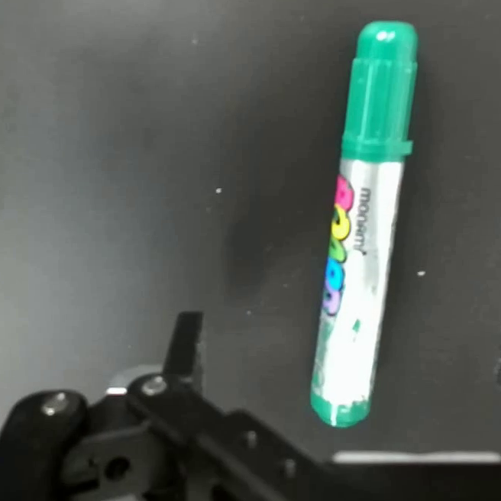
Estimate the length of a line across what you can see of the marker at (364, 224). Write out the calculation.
Actual size ~ 1.7 cm
Edges: (332, 220), (394, 228)
Apparent size = sqrt((394 - 332)**2 + (228 - 220)**2) = 63 px
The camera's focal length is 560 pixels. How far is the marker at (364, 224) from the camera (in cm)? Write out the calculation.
Depth = focal length * actual size / apparent size = 560 * 1.7 / 63 = 15.1 cm
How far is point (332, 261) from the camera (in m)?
0.161
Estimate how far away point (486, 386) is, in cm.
19.8
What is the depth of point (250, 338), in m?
0.185
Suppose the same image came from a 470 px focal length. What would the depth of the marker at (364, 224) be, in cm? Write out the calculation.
Depth = focal length * actual size / apparent size = 470 * 1.7 / 63 = 12.7 cm
